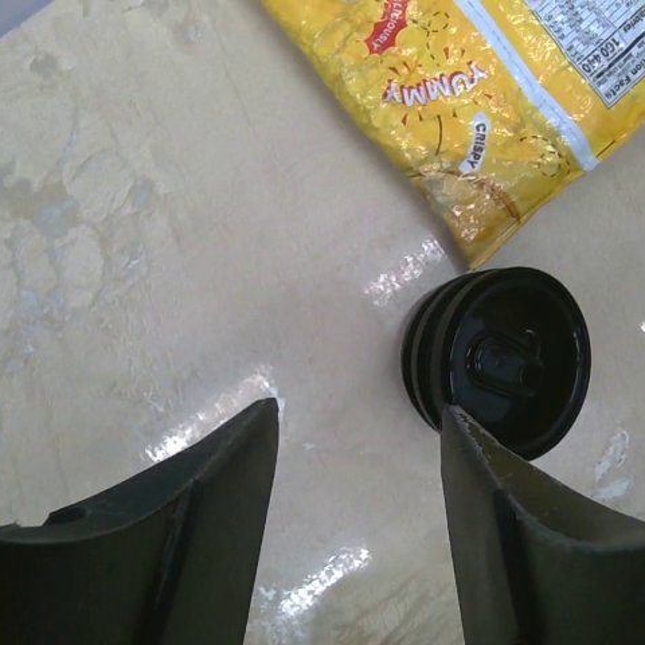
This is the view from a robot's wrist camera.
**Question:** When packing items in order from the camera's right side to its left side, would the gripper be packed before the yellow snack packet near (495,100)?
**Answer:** no

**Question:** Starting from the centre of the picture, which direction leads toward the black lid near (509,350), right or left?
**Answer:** right

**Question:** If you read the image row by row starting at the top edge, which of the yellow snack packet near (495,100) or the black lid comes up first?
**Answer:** the yellow snack packet

